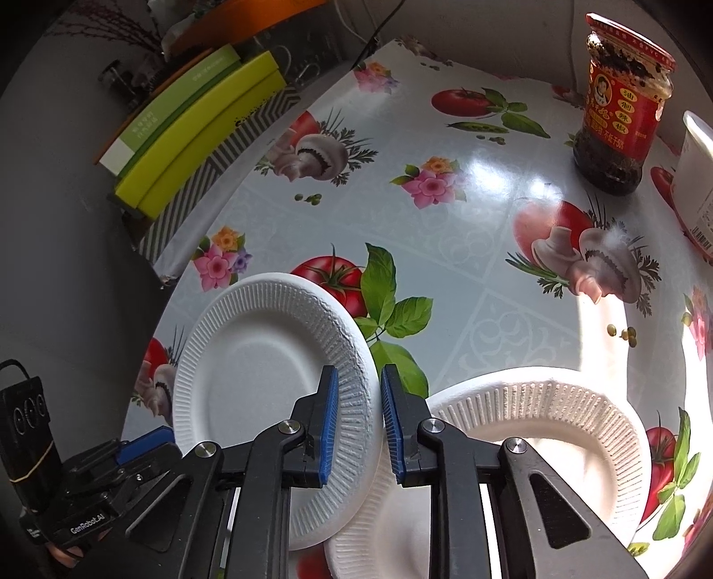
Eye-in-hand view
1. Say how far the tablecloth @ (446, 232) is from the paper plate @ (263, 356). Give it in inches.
5.5 in.
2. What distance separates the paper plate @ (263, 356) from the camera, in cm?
16.5 cm.
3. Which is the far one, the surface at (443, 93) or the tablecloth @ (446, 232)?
The surface at (443, 93).
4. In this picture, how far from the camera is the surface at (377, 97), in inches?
9.2 in.
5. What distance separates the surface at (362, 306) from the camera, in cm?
16.3 cm.
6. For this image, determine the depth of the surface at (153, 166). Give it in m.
0.229 m.
